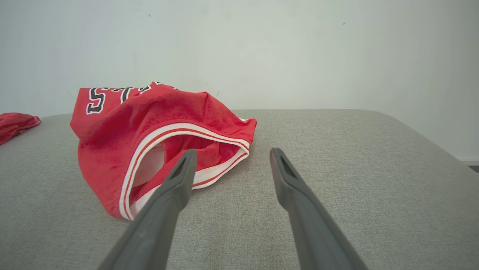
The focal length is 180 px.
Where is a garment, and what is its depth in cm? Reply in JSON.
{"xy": [137, 125], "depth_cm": 20.7}
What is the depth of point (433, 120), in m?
0.612
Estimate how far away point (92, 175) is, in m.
0.211
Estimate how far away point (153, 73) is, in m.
0.622
